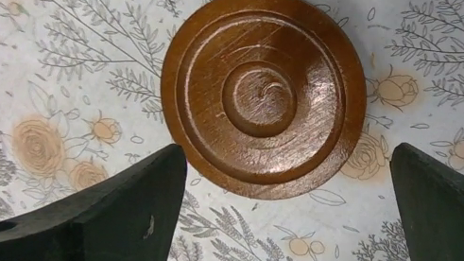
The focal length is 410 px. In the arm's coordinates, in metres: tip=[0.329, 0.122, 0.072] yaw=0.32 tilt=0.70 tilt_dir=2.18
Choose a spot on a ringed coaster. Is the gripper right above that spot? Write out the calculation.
Ringed coaster: at (265, 95)
Going straight down, the gripper lands at: (317, 113)
Offset right in the picture ≈ -0.027 m
Offset up in the picture ≈ 0.009 m
Picture right, in the arm's axes = (cos(yaw), sin(yaw)) = (cos(0.32), sin(0.32)) = (0.949, 0.315)
Picture up, in the arm's axes = (-sin(yaw), cos(yaw)) = (-0.315, 0.949)
Move = offset right * picture right + offset up * picture up = -0.027 * (0.949, 0.315) + 0.009 * (-0.315, 0.949) = (-0.028, 0.000) m
New position = tip + move = (0.329, 0.122) + (-0.028, 0.000) = (0.301, 0.122) m
Distance to move = sqrt((-0.028)^2 + 0.000^2) = 0.028 m
Lined up (within 0.02 m)? 0.028 >= 0.02, so no
